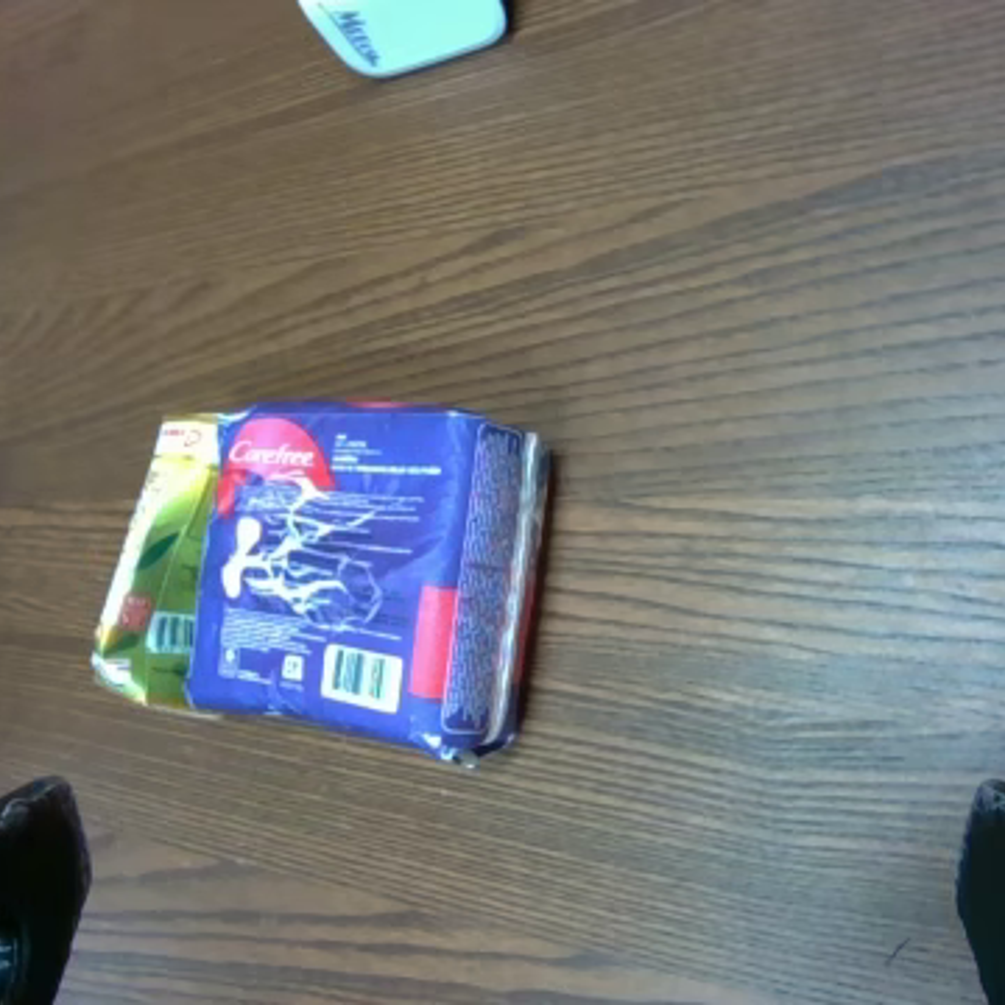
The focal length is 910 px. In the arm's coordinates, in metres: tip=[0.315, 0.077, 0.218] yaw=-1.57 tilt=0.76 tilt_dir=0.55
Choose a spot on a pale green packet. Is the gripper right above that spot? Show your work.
Pale green packet: pixel (138, 657)
Spot straight below the gripper: (832, 734)
Error right in the image ~ -0.263 m
Error up in the image ~ 0.026 m
Image right, in the arm's axes = (cos(yaw), sin(yaw)) = (cos(-1.57), sin(-1.57)) = (0.001, -1.000)
Image up, in the arm's axes = (-sin(yaw), cos(yaw)) = (1.000, 0.001)
Move = error right * image right + error up * image up = -0.263 * (0.001, -1.000) + 0.026 * (1.000, 0.001) = (0.026, 0.263) m
New position = tip + move = (0.315, 0.077) + (0.026, 0.263) = (0.341, 0.340) m
Distance to move = sqrt(0.026**2 + 0.263**2) = 0.264 m
Lined up (within 0.02 m)? 0.264 >= 0.02, so no
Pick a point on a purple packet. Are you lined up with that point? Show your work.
Purple packet: pixel (378, 498)
Spot straight below the gripper: (832, 734)
Error right in the image ~ -0.144 m
Error up in the image ~ 0.081 m
Image right, in the arm's axes = (cos(yaw), sin(yaw)) = (cos(-1.57), sin(-1.57)) = (0.001, -1.000)
Image up, in the arm's axes = (-sin(yaw), cos(yaw)) = (1.000, 0.001)
Move = error right * image right + error up * image up = -0.144 * (0.001, -1.000) + 0.081 * (1.000, 0.001) = (0.081, 0.144) m
New position = tip + move = (0.315, 0.077) + (0.081, 0.144) = (0.396, 0.221) m
Distance to move = sqrt(0.081**2 + 0.144**2) = 0.165 m
Lined up (within 0.02 m)? 0.165 >= 0.02, so no
